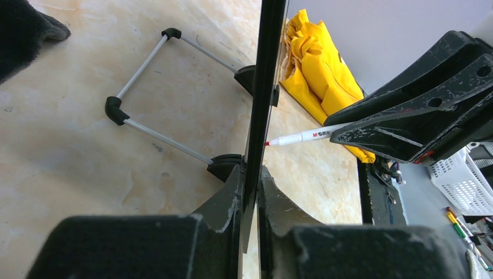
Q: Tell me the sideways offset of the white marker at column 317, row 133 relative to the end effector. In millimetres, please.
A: 58 mm to the right
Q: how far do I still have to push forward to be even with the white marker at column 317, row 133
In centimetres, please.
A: approximately 6.3 cm
